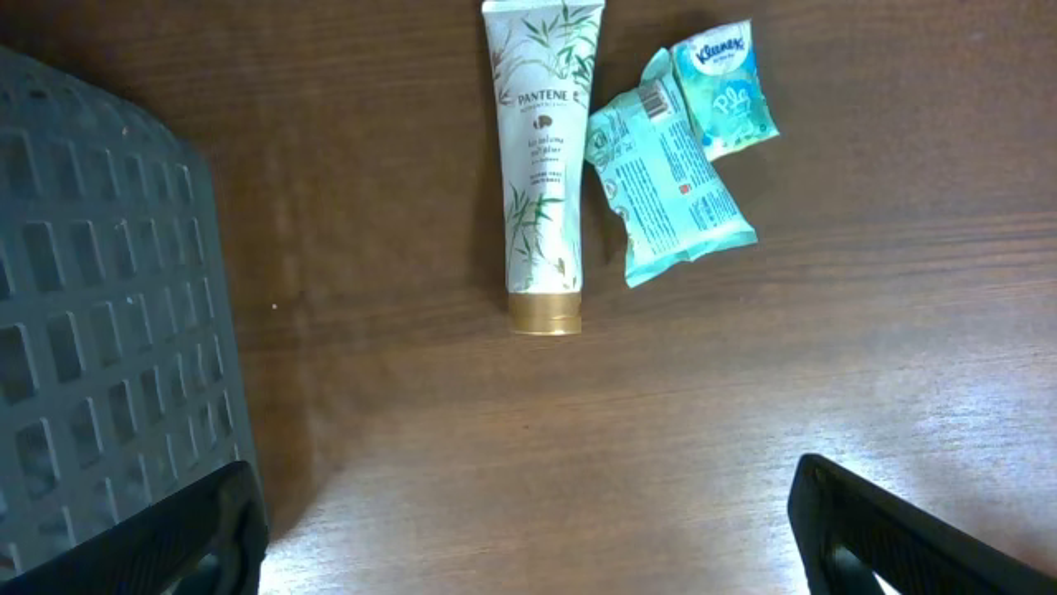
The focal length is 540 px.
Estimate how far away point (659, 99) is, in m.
0.321
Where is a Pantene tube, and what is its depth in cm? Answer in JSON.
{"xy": [545, 30], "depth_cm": 32.7}
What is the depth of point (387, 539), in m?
0.404
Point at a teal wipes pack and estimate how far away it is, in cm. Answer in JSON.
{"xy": [669, 199], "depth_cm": 32.7}
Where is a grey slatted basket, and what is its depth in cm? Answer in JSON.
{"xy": [123, 399], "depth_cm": 24.2}
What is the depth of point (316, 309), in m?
0.377
